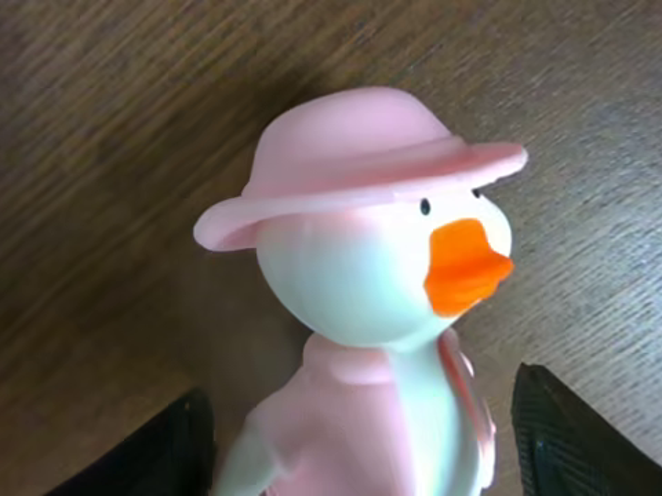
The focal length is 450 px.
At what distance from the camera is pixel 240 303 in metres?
0.13

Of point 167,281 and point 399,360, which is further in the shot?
point 167,281

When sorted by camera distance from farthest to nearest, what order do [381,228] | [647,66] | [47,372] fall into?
[47,372] → [647,66] → [381,228]

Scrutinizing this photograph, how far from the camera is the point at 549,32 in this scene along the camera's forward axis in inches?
4.42

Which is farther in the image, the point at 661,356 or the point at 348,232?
the point at 661,356

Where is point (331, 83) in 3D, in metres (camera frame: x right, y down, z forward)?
(0.000, -0.043, 0.116)

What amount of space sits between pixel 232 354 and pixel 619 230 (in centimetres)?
11.6

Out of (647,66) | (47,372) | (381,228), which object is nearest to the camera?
(381,228)

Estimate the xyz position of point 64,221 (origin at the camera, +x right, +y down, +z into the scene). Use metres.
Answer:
(-0.074, -0.008, 0.126)

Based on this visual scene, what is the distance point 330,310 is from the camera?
84 millimetres

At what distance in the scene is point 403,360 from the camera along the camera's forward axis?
8.8 cm

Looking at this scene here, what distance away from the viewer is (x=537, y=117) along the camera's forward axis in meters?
0.12

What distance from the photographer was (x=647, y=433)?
13.5cm

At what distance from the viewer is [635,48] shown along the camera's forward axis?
11.3 centimetres

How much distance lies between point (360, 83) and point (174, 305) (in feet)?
0.27

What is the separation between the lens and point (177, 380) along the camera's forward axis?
13.5 centimetres

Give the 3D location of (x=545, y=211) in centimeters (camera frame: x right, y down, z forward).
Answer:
(5.9, -1.0, 12.2)

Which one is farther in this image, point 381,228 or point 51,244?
point 51,244

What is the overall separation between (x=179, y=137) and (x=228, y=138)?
1.3cm

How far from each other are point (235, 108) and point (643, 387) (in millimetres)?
144

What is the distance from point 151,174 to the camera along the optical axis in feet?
0.40

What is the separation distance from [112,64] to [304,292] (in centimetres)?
8.3

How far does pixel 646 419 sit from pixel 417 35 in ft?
0.43
